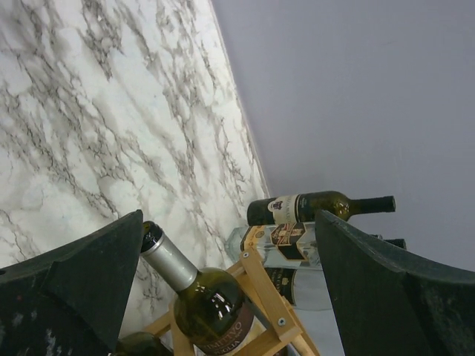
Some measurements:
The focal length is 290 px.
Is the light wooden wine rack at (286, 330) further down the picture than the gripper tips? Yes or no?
Yes

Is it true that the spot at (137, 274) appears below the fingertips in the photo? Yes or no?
Yes

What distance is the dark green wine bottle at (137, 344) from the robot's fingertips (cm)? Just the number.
23.2

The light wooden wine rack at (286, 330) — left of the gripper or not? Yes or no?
No

